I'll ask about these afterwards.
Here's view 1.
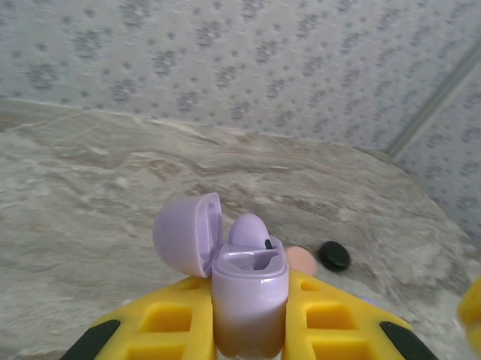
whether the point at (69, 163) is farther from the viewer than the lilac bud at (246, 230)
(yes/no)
Yes
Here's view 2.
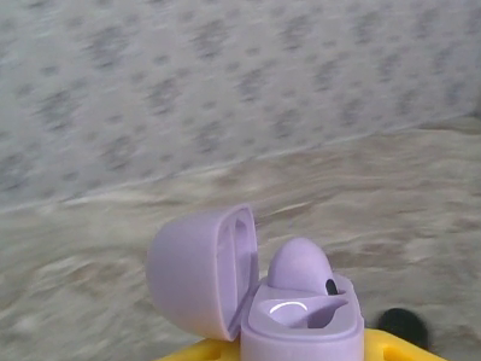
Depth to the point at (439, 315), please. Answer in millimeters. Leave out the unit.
433
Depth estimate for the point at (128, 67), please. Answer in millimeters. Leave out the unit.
538
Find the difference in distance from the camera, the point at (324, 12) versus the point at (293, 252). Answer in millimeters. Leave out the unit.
518
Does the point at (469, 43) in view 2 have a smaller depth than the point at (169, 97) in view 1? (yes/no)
No
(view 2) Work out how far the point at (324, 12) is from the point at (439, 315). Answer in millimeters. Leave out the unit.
397
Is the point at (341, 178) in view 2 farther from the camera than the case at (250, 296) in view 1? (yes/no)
Yes
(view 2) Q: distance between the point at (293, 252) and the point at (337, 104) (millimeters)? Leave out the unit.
637
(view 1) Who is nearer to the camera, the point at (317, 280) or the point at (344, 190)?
point at (317, 280)
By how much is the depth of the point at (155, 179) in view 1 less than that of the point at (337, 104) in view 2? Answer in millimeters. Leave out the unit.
271
